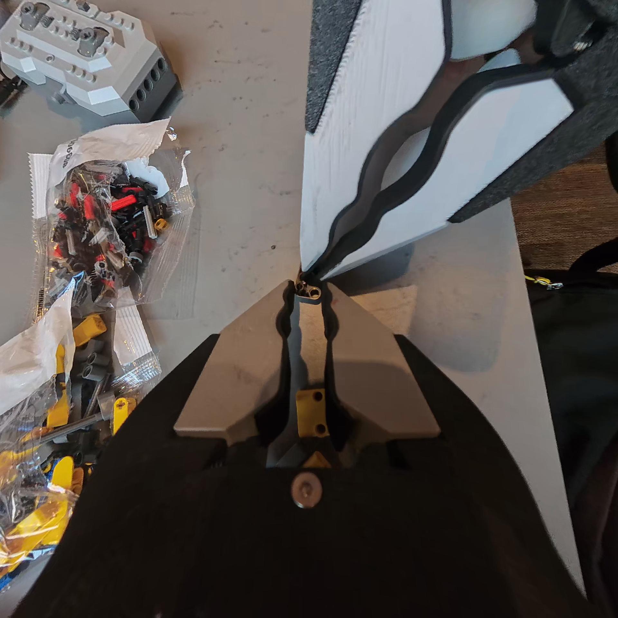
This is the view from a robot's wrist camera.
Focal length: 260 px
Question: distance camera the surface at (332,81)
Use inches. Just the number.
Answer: 2.9

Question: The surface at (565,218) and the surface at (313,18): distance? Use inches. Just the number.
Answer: 44.8

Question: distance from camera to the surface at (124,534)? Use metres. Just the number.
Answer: 0.044

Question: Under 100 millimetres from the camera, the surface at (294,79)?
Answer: no

